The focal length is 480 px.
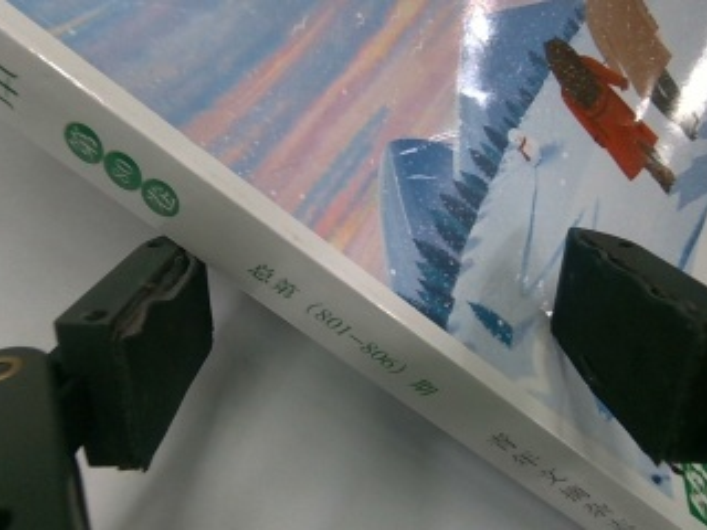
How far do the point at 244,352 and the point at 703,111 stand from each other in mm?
182

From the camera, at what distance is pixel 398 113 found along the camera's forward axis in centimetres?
11.4

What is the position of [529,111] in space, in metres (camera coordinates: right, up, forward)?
(0.050, 0.044, 0.136)

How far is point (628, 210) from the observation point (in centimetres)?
14.6

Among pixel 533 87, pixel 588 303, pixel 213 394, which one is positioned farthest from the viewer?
pixel 533 87

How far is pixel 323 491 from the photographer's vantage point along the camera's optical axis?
0.358 feet

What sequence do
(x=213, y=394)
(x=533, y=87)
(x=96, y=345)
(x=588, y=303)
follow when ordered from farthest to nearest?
(x=533, y=87) > (x=213, y=394) > (x=588, y=303) > (x=96, y=345)

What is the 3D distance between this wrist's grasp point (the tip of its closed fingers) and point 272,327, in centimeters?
3.5

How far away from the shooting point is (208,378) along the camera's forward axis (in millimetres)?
114

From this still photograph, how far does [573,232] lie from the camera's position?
9.8cm

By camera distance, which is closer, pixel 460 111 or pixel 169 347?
pixel 169 347

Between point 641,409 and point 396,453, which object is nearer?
point 641,409

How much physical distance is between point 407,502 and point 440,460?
13mm

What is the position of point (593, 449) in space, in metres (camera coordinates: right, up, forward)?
(0.045, -0.035, 0.090)

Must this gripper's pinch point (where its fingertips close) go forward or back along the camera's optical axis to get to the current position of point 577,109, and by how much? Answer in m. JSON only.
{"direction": "forward", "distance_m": 0.037}

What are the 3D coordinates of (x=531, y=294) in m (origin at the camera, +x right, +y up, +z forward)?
(0.042, -0.007, 0.113)

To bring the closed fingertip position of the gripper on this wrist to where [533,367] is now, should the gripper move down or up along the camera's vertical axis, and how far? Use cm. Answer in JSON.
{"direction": "down", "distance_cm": 2.0}

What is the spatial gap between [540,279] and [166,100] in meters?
0.091

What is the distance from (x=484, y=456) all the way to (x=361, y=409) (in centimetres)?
3.5

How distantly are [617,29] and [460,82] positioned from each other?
8.3cm

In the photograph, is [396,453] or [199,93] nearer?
[199,93]

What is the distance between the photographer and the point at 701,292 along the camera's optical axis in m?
0.075

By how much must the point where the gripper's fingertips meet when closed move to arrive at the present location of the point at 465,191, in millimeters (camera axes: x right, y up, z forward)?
(17, 19, 3)

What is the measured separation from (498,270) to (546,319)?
0.055 ft

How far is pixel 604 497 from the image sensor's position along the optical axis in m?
0.093

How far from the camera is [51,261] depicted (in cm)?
11.7

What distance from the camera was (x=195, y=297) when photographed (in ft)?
0.280
